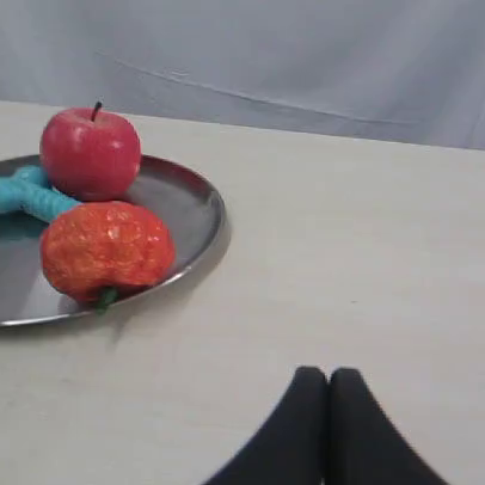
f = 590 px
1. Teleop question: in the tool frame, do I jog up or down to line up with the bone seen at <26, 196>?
down
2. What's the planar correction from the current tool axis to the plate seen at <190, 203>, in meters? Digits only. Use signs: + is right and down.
-0.106, 0.059
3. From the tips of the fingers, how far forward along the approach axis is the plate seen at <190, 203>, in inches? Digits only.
16.0
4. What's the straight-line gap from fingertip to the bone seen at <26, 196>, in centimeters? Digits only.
43.7
